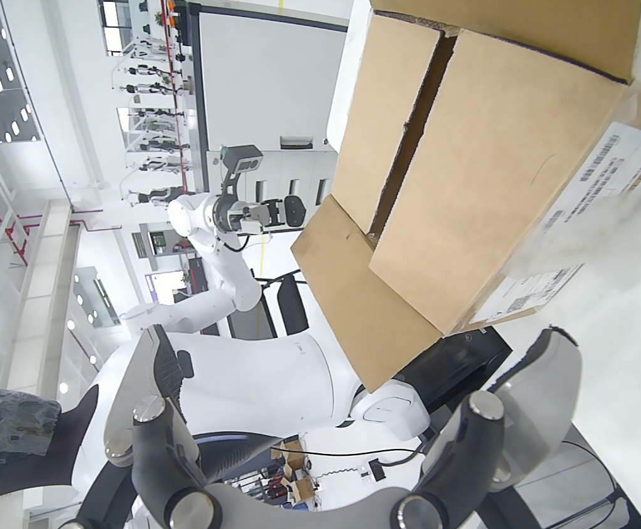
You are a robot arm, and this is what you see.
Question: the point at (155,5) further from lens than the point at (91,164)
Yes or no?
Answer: No

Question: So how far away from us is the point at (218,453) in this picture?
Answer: 0.46 meters

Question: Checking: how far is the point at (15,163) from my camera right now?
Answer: 4.61 meters

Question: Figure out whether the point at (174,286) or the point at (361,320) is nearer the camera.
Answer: The point at (361,320)

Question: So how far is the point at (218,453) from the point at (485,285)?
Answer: 0.47 meters

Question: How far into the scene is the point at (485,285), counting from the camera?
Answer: 0.27 meters

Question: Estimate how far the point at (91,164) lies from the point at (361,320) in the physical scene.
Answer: 6.29 meters

